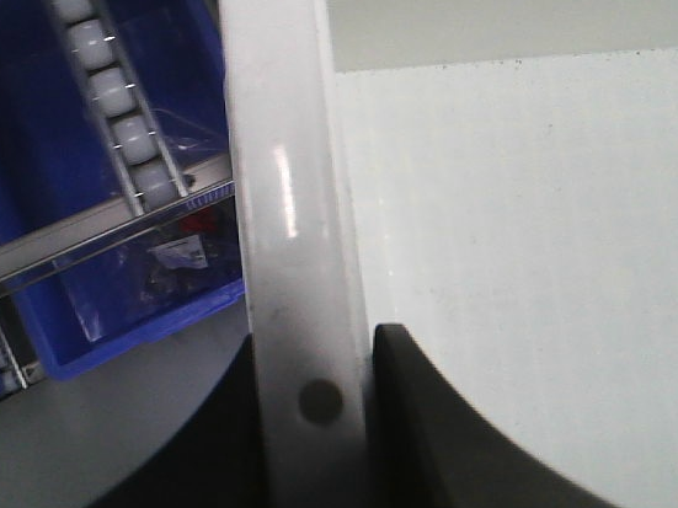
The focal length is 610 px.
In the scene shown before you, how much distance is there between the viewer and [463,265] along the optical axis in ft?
1.031

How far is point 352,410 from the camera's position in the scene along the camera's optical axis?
0.295ft

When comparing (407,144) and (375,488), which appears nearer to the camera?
(375,488)

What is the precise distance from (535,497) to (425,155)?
264 millimetres

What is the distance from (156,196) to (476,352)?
0.294 m

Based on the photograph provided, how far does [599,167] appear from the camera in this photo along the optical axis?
32.9 cm

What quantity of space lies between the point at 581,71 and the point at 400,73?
0.105m

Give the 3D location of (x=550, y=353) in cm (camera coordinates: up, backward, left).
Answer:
(-5.1, -31.9, -10.8)

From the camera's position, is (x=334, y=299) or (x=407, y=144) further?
(x=407, y=144)

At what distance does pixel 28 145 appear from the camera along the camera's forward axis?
0.769 meters

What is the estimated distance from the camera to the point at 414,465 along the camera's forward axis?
0.086 meters

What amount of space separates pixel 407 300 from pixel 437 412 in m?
0.229

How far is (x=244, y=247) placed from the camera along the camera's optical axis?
9.1cm

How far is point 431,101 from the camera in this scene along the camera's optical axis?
320mm

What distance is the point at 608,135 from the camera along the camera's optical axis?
0.332 metres

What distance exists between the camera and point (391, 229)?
1.045 feet

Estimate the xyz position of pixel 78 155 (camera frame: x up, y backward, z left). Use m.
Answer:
(0.138, -0.838, 0.366)

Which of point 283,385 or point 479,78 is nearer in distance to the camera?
point 283,385

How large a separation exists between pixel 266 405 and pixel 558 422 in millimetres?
268

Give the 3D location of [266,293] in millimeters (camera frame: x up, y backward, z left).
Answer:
(-6, -89, 11)

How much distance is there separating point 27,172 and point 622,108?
666 millimetres
